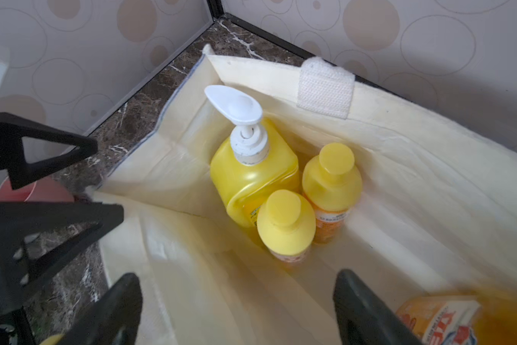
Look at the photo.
Operator: Where does the glossy yellow pump bottle located at column 254, row 164 sit laterally compared with the fingertips in inches? Reply in plain English.
Robot: I'd say 0.6 inches right.
Operator: my fingertips and the bag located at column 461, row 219, less than 20 inches apart? Reply YES or NO.
Robot: YES
Operator: Along the approach direction, how far must the gripper still advance to reach the glossy yellow pump bottle located at column 254, row 164 in inches? Reply in plain English.
Robot: 5.6 inches ahead.
